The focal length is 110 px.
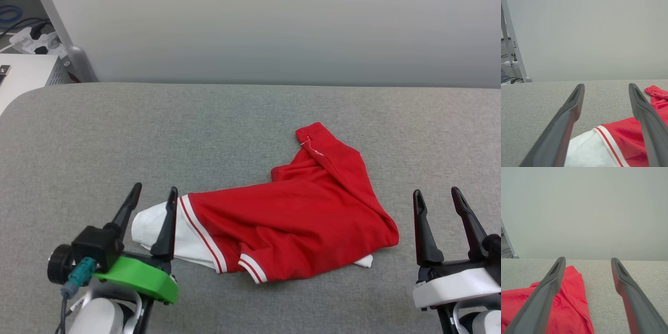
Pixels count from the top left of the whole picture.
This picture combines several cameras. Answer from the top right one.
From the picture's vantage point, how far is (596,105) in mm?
317

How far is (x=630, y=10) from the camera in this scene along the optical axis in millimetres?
492

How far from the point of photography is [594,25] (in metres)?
0.545

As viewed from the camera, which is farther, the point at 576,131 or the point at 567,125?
the point at 576,131

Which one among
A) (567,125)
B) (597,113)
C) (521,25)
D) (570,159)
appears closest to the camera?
(567,125)

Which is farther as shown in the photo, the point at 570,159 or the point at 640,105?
the point at 570,159

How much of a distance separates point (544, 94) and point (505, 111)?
106 mm

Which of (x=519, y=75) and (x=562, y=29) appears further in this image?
(x=519, y=75)

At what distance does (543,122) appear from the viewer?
27.9 cm

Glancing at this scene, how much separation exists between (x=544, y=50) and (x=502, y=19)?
0.987m

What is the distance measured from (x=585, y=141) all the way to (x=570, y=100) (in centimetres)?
12.9

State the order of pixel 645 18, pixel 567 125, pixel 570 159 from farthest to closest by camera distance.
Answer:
pixel 645 18 > pixel 570 159 > pixel 567 125

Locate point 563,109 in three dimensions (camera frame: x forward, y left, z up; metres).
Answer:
(0.078, 0.014, -0.017)

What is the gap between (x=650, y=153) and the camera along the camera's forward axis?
0.058m

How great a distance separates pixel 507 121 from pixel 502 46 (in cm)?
256.8

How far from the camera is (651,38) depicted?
549mm

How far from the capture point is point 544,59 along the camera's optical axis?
0.667 meters

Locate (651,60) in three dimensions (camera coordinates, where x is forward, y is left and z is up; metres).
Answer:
(0.611, -0.395, 0.138)

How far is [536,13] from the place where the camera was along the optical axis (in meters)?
0.543

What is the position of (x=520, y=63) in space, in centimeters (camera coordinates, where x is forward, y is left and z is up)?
(69.2, 36.0, 11.6)

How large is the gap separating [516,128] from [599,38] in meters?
0.505

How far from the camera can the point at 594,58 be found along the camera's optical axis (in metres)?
0.638

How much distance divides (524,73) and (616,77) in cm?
55.8
